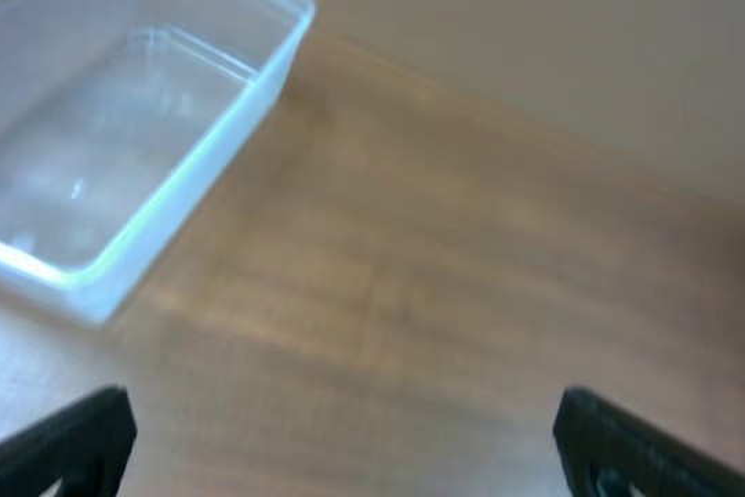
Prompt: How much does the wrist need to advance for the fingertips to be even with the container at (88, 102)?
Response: About 13.4 in along the axis.

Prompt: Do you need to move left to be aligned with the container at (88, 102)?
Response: yes

